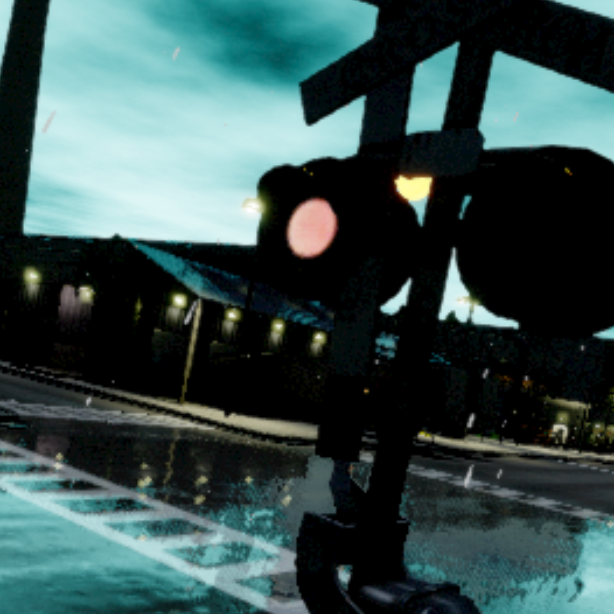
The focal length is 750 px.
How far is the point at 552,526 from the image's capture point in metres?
21.3

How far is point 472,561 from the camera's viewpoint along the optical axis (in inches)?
559

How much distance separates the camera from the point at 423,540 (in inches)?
602

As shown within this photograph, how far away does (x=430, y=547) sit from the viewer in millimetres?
14715

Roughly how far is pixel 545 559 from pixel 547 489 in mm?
17641

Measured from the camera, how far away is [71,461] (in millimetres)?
16133

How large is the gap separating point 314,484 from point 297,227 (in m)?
16.8

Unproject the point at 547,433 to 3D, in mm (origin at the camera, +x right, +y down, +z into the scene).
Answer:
(22475, 12673, 73642)

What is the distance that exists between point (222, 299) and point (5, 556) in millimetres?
30203

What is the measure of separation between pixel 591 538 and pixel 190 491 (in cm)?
1159

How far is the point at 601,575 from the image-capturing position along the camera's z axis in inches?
608

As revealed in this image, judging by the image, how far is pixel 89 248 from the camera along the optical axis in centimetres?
4200

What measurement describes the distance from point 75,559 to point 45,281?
123 feet

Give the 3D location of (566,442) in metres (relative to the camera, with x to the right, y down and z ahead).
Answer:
(26.61, 14.89, 80.92)

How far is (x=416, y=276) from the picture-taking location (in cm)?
396

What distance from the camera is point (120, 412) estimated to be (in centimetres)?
2970

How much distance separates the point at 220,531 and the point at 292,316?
32.4 m

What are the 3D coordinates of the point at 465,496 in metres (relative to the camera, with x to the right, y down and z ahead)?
(5.04, 6.30, 24.40)
